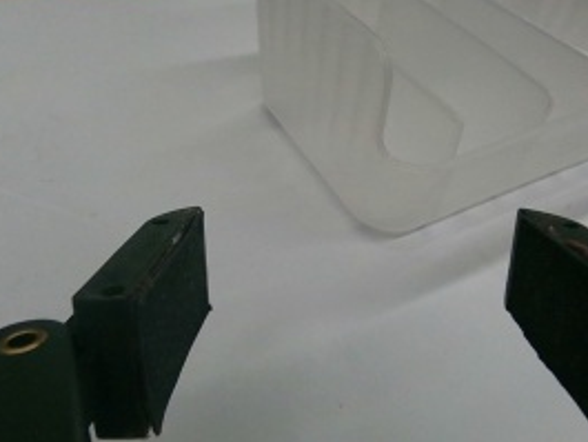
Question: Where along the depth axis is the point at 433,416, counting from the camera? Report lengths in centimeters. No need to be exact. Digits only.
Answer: 17

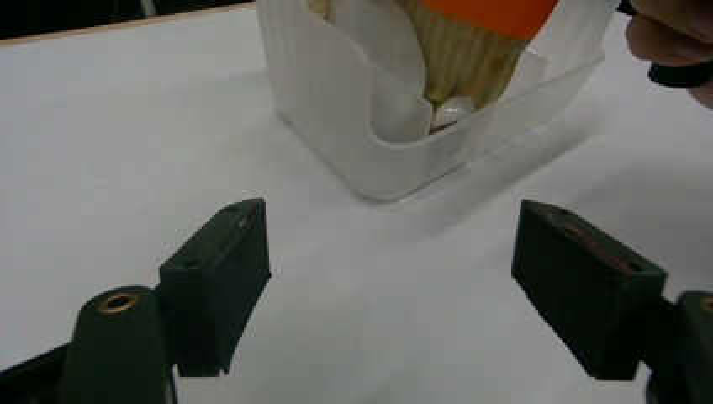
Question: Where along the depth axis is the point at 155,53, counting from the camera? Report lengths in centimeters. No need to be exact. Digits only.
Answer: 31

